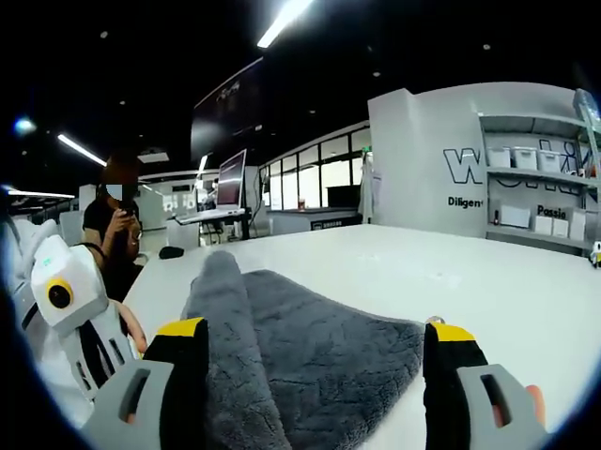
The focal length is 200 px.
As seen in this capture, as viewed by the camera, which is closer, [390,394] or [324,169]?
[390,394]

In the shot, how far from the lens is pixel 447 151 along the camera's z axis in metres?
1.97

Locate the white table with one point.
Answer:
[488, 281]

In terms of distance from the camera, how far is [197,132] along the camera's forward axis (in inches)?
32.53

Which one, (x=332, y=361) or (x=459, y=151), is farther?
(x=459, y=151)

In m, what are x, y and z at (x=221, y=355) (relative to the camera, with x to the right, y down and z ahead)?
(-0.072, 0.096, 0.123)

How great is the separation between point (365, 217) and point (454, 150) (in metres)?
1.58

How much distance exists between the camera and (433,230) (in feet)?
7.56

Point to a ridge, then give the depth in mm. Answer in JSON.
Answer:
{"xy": [225, 309], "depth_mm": 189}

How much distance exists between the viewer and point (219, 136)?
0.73 meters

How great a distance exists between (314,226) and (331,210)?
454 mm

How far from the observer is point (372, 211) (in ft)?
8.69

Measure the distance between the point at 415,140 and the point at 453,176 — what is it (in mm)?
704

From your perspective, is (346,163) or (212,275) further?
(346,163)

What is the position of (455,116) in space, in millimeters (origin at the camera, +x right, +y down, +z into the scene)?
(1876, -1546, 1735)

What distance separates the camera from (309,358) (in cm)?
15.9

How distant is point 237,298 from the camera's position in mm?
219

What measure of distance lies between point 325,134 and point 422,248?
14.434 ft

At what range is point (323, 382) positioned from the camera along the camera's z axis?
0.421ft
